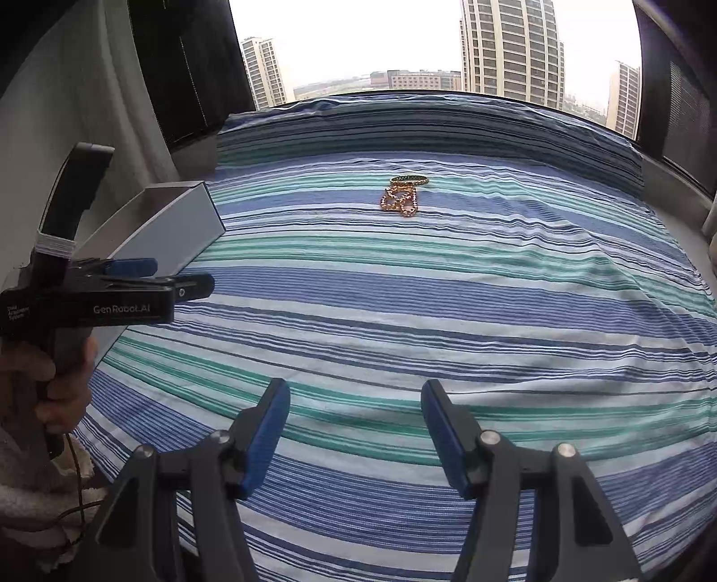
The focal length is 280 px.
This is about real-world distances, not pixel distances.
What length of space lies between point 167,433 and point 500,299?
1.168ft

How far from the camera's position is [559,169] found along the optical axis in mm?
442

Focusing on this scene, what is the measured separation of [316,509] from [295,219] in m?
0.38

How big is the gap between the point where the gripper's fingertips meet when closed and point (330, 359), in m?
0.11

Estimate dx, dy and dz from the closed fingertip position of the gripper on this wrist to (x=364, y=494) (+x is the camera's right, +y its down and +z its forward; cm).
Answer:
(0.5, 9.3, 3.1)

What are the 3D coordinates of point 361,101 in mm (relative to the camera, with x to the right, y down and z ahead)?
(16, -491, 518)

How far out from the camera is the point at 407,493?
6.15 inches

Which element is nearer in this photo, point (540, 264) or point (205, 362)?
point (205, 362)

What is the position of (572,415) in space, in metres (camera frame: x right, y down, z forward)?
(0.179, 0.089, 0.162)

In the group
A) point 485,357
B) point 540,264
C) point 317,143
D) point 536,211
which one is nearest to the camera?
point 485,357

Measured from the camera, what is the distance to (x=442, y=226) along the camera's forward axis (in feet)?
1.11

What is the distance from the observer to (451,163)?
480mm

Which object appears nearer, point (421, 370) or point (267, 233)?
point (421, 370)

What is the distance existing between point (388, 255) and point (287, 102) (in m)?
0.74

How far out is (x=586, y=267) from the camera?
0.25 metres

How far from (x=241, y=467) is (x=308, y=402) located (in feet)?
0.48

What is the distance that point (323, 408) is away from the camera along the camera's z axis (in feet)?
0.68

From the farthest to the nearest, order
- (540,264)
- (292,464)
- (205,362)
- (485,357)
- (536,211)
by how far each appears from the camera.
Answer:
(536,211) → (540,264) → (205,362) → (485,357) → (292,464)

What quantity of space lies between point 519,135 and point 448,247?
43.1 cm

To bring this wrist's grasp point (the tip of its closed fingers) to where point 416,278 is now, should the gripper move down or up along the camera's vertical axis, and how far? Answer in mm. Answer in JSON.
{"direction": "up", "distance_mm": 68}

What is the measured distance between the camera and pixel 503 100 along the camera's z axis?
436 mm

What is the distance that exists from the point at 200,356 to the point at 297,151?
1.878ft

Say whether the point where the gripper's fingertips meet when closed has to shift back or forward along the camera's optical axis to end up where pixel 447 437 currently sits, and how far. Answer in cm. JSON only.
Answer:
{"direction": "back", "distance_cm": 4.7}

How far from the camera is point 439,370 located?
21.5 cm

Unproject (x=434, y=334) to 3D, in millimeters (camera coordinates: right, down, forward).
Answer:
(70, 23, 238)

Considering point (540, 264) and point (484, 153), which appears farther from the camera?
point (484, 153)

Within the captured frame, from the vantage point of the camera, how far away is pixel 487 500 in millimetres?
50
